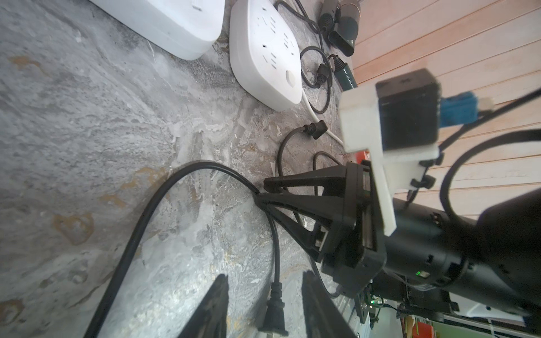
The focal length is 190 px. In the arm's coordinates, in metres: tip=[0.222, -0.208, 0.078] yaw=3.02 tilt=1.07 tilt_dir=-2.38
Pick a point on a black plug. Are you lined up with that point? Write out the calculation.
Black plug: pixel (314, 129)
Going straight down, the gripper lands at: (198, 265)
Offset right in the image ≈ 0.162 m
Offset up in the image ≈ 0.157 m
Image right, in the arm's axes = (cos(yaw), sin(yaw)) = (cos(3.02), sin(3.02)) = (-0.993, 0.121)
Image up, in the arm's axes = (-sin(yaw), cos(yaw)) = (-0.121, -0.993)
Move = offset right * image right + offset up * image up = 0.162 * (-0.993, 0.121) + 0.157 * (-0.121, -0.993) = (-0.180, -0.136) m
New position = tip + move = (0.222, -0.208) + (-0.180, -0.136) = (0.042, -0.344) m
Length of the move = sqrt((-0.180)^2 + (-0.136)^2) = 0.226 m
Lined up (within 0.02 m)? 0.226 >= 0.02, so no
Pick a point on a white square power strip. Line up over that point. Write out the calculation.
White square power strip: pixel (263, 48)
Going straight down, the gripper lands at: (198, 265)
Offset right in the image ≈ 0.029 m
Offset up in the image ≈ 0.179 m
Image right, in the arm's axes = (cos(yaw), sin(yaw)) = (cos(3.02), sin(3.02)) = (-0.993, 0.121)
Image up, in the arm's axes = (-sin(yaw), cos(yaw)) = (-0.121, -0.993)
Move = offset right * image right + offset up * image up = 0.029 * (-0.993, 0.121) + 0.179 * (-0.121, -0.993) = (-0.050, -0.174) m
New position = tip + move = (0.222, -0.208) + (-0.050, -0.174) = (0.172, -0.382) m
Length of the move = sqrt((-0.050)^2 + (-0.174)^2) = 0.181 m
Lined up before the move (within 0.02 m)? 0.181 >= 0.02, so no
